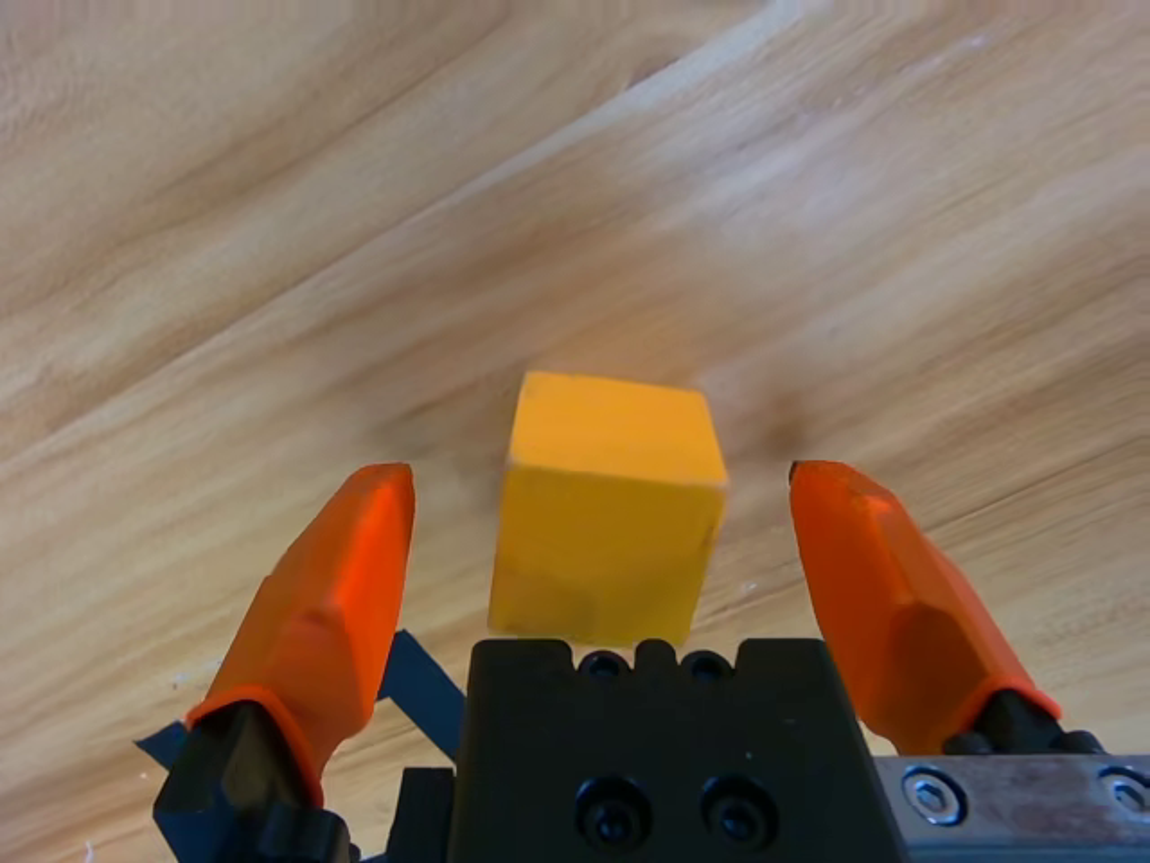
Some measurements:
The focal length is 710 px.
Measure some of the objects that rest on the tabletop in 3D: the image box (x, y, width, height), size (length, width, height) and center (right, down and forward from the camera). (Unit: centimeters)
1. yellow block: [489, 372, 237, 273]; [3.6, 3.4, 4.5]; [0.5, 1.2, 13.9] cm

